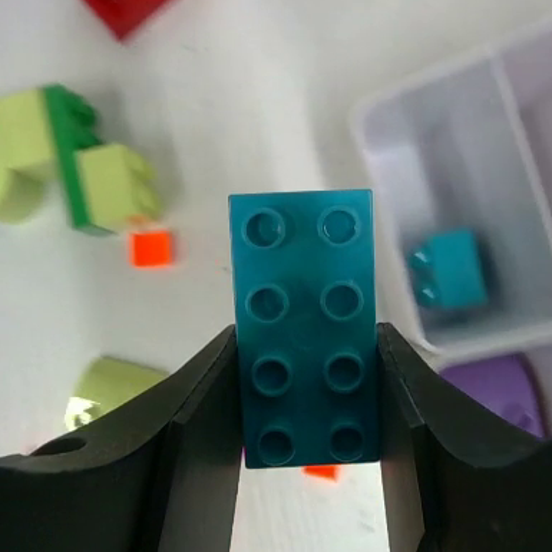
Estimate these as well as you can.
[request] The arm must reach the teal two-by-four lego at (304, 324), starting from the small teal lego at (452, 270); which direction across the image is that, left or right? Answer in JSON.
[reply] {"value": "left"}
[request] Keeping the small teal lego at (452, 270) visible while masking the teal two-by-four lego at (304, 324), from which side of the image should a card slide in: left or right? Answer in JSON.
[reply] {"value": "left"}
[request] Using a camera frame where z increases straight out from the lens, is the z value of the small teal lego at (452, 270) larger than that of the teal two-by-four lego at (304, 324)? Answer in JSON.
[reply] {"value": "yes"}
